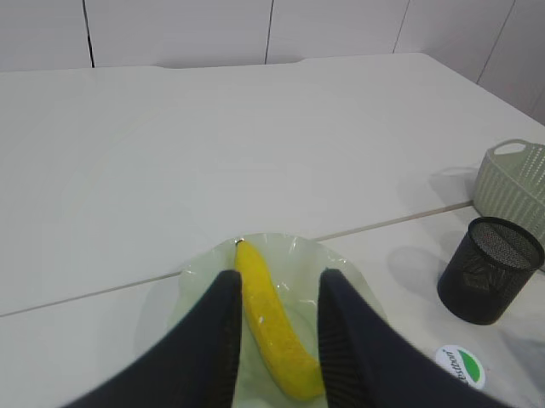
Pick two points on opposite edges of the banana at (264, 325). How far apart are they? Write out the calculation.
Physical size ≈ 3.9 cm
Endpoints: (252, 332), (285, 315)
Size in pixels = √((285 − 252)² + (332 − 315)²) = 37 px
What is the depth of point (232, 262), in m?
0.481
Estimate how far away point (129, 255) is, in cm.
52.5
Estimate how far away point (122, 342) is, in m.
0.436
